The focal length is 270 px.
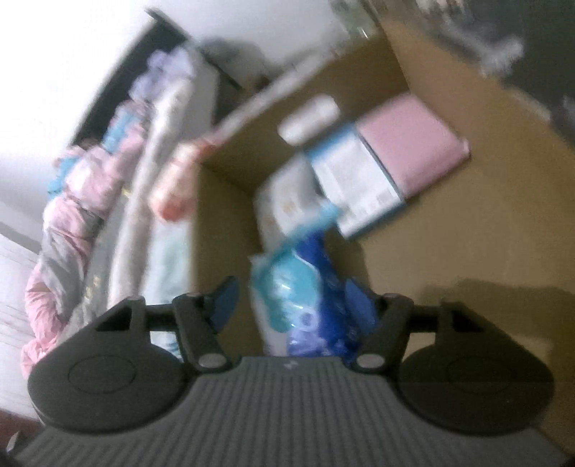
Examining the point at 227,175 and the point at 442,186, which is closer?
the point at 442,186

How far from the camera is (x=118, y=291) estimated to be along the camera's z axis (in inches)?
18.02

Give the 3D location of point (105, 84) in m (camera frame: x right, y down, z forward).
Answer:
(-1.342, -0.979, 1.398)

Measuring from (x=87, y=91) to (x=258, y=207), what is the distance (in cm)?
219.1

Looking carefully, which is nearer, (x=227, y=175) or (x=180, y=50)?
(x=227, y=175)

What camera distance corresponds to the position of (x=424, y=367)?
5.1 cm

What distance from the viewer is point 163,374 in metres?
0.048

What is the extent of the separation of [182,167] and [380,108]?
38.6 cm

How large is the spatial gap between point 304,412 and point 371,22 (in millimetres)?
1615

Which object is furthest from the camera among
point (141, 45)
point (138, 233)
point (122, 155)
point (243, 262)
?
point (141, 45)

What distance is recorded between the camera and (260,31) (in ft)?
4.600

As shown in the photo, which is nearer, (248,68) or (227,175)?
(227,175)

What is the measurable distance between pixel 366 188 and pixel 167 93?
4.035ft

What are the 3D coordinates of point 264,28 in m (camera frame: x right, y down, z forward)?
(-0.176, -1.227, 1.389)

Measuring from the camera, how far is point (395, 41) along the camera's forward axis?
201 millimetres

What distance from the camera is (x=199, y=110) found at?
1.085m

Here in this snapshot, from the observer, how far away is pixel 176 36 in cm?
127.8

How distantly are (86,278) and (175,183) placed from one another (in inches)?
33.46

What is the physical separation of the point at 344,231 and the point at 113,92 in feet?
6.668

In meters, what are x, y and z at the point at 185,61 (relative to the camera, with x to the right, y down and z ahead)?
(-0.540, -0.813, 1.117)

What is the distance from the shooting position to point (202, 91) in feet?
3.862

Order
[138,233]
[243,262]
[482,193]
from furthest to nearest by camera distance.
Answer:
[138,233], [243,262], [482,193]

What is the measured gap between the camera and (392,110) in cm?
26.4
